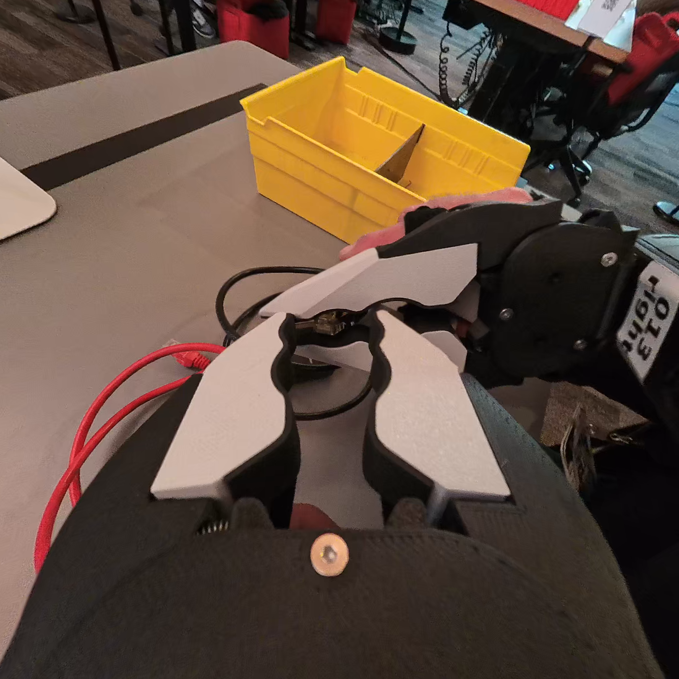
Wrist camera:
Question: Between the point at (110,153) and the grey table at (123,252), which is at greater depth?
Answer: Probably the point at (110,153).

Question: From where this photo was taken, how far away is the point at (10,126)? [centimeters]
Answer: Around 36.9 cm.

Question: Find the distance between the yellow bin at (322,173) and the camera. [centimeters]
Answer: Its depth is about 32.2 cm.

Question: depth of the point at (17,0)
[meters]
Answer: About 1.986 m.

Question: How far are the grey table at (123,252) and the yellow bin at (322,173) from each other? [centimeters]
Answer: I get 22.0 cm.

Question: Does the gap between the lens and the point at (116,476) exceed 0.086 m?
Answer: No.

